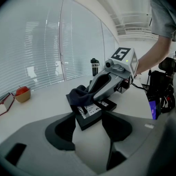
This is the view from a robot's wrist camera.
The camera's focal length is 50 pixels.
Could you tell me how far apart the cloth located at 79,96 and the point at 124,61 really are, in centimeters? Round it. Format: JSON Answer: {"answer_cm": 16}
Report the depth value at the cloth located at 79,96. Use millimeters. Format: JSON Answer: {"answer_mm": 149}
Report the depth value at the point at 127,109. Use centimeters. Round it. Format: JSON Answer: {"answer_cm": 14}
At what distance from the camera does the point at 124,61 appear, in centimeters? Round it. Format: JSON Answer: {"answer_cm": 11}
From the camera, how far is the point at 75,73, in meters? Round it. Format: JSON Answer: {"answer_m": 0.60}
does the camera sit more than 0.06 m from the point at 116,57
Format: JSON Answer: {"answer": true}
